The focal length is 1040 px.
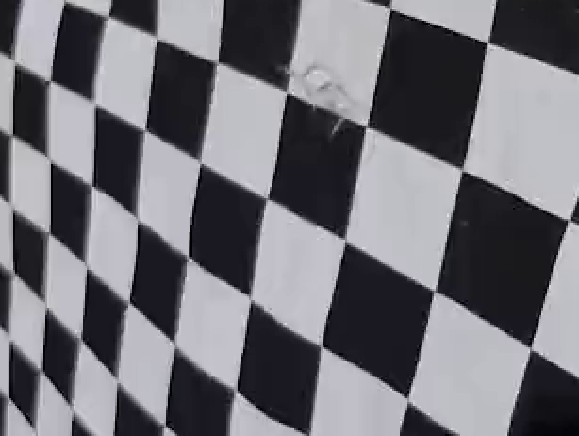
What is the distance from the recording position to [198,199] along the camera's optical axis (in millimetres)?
204

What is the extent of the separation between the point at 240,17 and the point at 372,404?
0.241 feet

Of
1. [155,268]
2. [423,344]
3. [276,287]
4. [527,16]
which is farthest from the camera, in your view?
[155,268]

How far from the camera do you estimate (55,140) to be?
0.801 feet

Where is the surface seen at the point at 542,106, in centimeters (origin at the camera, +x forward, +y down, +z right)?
(14.2, -1.6, 3.5)

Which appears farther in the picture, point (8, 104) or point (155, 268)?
point (8, 104)

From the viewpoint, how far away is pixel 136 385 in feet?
0.754

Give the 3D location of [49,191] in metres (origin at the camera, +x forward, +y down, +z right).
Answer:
(0.250, -0.007, -0.059)

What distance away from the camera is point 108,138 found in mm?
226

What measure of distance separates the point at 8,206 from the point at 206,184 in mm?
91

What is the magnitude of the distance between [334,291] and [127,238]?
6.5 cm

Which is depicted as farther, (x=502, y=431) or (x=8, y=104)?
(x=8, y=104)

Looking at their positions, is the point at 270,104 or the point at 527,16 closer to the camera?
the point at 527,16

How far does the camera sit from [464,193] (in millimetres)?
155

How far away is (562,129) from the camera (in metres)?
0.140

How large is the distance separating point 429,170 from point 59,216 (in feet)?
0.392

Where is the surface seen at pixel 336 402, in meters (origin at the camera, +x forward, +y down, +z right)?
(0.183, 0.033, 0.008)

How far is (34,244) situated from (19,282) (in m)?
0.017

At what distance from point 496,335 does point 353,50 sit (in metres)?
0.052

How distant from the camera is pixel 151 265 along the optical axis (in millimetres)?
219

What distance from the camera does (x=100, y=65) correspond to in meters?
0.224

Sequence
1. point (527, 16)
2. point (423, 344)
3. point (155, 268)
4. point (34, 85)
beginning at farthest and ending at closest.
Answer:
point (34, 85) → point (155, 268) → point (423, 344) → point (527, 16)

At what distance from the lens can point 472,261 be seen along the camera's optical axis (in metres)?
0.155
